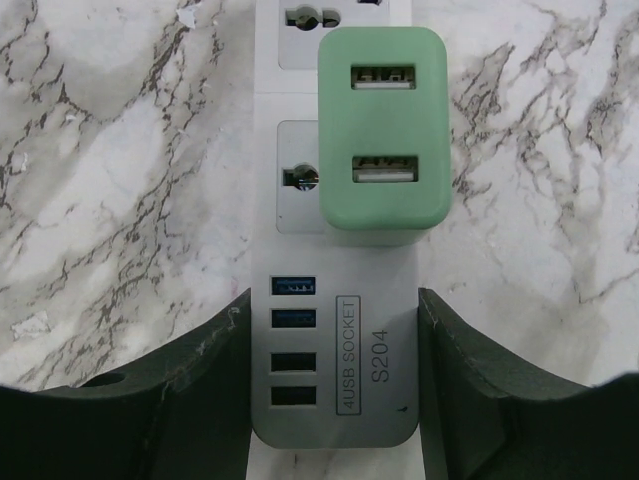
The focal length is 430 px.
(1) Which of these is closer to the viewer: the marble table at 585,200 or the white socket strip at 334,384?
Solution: the white socket strip
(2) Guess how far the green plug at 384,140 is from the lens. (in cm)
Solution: 9.3 cm
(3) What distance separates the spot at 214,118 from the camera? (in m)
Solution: 0.164 m
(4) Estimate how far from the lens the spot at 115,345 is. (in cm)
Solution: 15.2 cm
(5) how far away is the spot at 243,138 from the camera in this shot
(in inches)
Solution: 6.4 in
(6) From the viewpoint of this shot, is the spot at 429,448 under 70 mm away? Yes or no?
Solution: no
